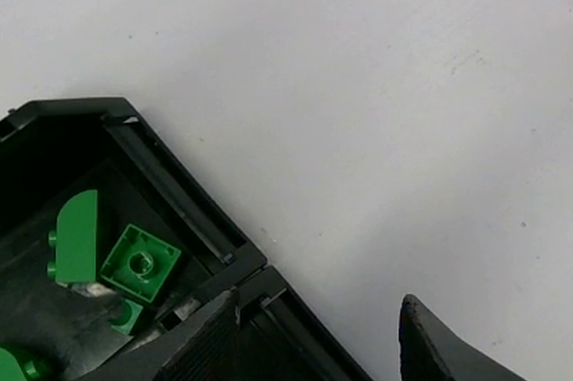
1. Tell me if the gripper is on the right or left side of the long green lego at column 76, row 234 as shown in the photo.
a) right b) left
a) right
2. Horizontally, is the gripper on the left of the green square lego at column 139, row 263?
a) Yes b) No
b) No
